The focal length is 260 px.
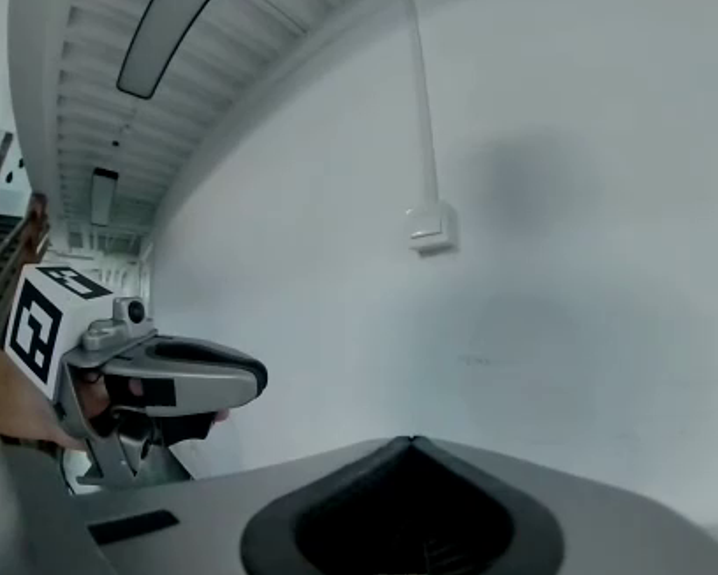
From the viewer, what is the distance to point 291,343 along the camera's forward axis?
0.815 meters

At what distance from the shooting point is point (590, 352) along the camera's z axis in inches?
12.41

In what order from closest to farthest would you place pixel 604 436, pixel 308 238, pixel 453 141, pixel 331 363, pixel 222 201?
pixel 604 436, pixel 453 141, pixel 331 363, pixel 308 238, pixel 222 201

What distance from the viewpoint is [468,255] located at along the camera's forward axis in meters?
0.474

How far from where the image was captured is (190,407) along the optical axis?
0.491 ft

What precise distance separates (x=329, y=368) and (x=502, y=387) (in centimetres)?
44.2

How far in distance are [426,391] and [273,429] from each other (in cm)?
65.0

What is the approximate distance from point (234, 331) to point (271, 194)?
0.570 m

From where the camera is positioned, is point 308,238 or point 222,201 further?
point 222,201

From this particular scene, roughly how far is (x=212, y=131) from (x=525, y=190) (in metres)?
2.139

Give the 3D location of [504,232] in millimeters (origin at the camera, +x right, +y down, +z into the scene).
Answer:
(258, -104, 433)

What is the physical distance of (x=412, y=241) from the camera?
0.513 meters

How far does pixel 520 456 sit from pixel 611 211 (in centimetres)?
46.0

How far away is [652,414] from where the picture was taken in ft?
0.755

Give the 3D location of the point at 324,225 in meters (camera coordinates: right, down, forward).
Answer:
(-0.098, -0.173, 0.756)

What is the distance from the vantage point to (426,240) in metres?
0.493

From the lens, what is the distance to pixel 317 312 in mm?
743

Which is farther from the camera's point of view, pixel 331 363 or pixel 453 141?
pixel 331 363

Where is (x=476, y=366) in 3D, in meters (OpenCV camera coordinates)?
(0.213, 0.146, 0.443)

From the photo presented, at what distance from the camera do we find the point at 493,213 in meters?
0.448

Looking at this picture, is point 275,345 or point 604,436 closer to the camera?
point 604,436

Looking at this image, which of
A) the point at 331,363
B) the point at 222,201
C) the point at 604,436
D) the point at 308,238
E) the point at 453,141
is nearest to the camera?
the point at 604,436

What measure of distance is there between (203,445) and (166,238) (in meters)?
1.822
